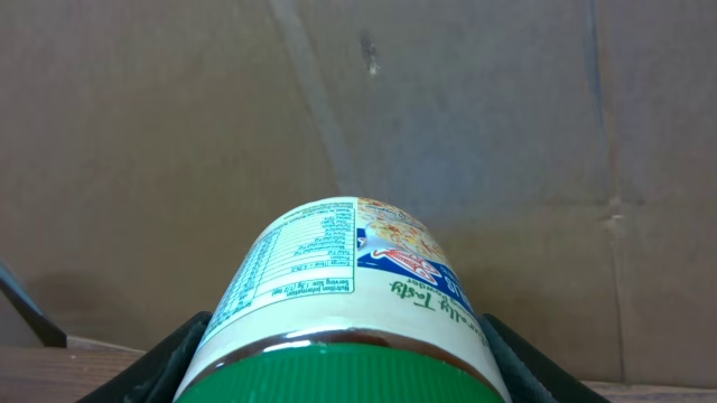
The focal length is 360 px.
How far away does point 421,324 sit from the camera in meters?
0.07

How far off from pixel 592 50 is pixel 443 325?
15.0cm

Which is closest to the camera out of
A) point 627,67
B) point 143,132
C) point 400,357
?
point 400,357

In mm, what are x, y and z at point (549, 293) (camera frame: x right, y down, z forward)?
(116, 56, 215)

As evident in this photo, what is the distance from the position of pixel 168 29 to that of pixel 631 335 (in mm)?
332

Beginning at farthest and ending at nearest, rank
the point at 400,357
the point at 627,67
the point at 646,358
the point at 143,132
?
the point at 143,132, the point at 646,358, the point at 627,67, the point at 400,357

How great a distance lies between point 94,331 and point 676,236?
23.55 inches

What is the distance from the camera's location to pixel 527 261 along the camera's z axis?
0.21 m

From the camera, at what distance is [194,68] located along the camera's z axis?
0.23 m

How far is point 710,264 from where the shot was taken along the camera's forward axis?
0.18m

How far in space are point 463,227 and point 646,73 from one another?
0.11m

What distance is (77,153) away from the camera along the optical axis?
313 millimetres

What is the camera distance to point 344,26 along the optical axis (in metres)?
0.19

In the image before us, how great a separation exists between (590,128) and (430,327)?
0.15 meters

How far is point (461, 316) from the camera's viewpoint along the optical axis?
3.04 inches

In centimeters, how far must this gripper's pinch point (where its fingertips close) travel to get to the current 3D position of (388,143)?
13.3

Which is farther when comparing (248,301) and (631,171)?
(631,171)

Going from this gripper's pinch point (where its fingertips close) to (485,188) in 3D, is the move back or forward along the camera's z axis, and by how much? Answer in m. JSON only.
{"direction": "forward", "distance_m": 0.106}

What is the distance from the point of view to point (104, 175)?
31.3cm

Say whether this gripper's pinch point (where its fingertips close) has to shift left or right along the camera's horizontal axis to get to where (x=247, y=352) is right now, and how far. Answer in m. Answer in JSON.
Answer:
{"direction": "left", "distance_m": 0.019}

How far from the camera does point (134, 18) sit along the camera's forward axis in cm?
23.1

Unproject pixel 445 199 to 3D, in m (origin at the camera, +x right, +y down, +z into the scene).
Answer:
(0.052, 0.000, 0.213)

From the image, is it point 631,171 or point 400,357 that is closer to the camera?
point 400,357

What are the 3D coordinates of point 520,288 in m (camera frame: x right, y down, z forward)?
(0.101, 0.054, 0.221)

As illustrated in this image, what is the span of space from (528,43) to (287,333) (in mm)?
163

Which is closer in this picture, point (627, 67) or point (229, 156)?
point (627, 67)

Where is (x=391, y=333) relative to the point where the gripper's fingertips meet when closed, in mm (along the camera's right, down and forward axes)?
(7, -11, -30)
